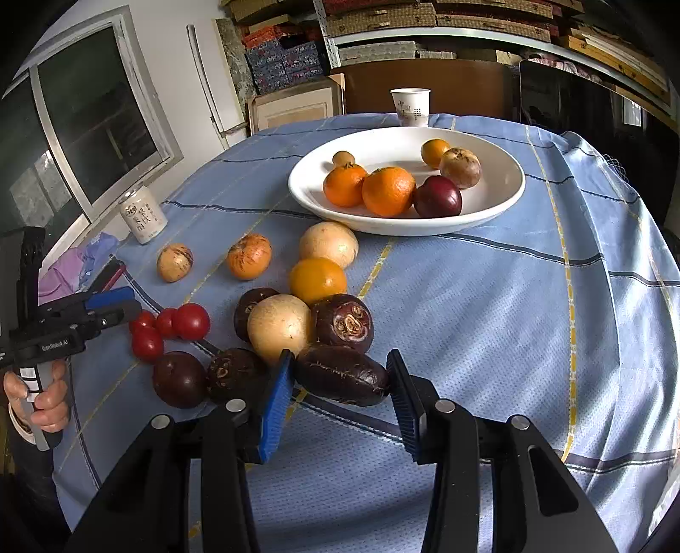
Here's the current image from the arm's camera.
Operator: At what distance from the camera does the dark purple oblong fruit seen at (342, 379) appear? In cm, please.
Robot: The depth is 9.6 centimetres.
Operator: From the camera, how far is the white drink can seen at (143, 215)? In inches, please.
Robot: The camera is 12.4 inches from the white drink can seen at (143, 215).
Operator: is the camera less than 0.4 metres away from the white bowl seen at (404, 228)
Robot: Yes
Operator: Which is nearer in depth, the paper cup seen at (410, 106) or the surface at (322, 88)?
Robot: The paper cup seen at (410, 106) is closer.
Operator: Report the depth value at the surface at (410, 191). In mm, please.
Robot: 201 millimetres.
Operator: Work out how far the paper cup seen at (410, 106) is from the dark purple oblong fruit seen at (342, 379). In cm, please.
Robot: Just about 46.8 centimetres.
